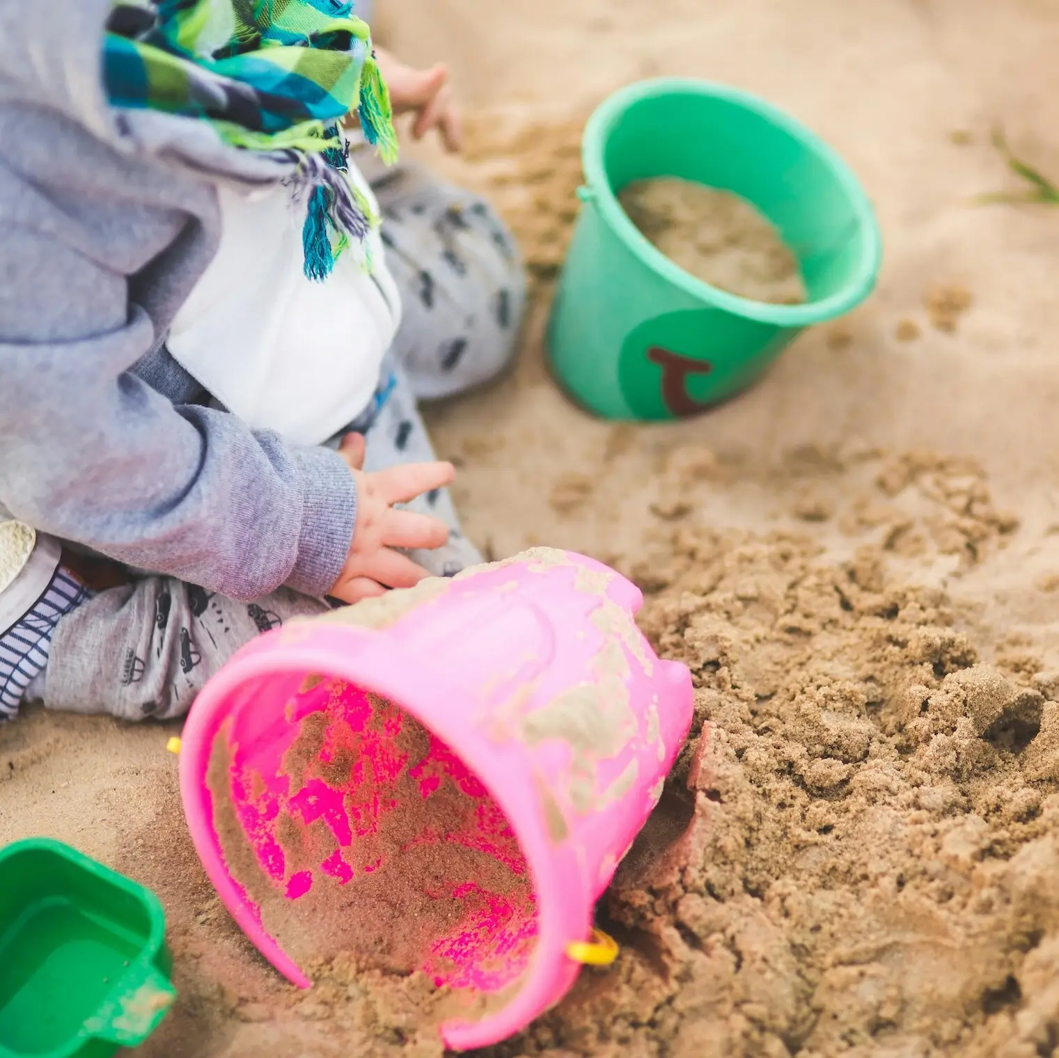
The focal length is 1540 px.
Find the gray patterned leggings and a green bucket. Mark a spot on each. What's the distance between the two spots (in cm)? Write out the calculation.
Gray patterned leggings: at (425, 362), depth ~ 80.2 cm
Green bucket: at (666, 308), depth ~ 74.2 cm
Difference across the image ~ 12.2 cm
Depth difference = 80.2 - 74.2 = 6.0 cm
Total distance = sqrt(difference across the image**2 + depth difference**2) = sqrt(12.2**2 + 6.0**2) = 13.6 cm
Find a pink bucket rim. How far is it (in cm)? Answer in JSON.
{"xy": [487, 770], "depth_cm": 52.4}
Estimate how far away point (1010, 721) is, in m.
0.62
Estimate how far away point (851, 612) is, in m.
0.69
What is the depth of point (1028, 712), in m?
0.62
